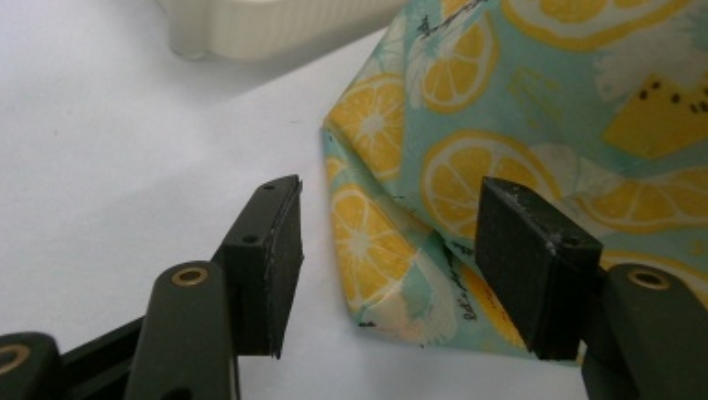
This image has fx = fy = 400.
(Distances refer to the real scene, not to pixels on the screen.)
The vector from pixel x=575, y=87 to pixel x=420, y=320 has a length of 0.088 m.
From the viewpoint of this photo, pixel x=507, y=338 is 0.157 m away.
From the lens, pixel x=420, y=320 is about 0.139 m away.
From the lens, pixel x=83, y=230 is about 0.131 m away.
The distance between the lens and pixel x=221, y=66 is 0.178 m.
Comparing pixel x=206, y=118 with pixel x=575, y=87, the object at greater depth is pixel x=206, y=118.
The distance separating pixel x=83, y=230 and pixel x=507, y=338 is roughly 0.159 m.
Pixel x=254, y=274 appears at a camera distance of 0.076 m.
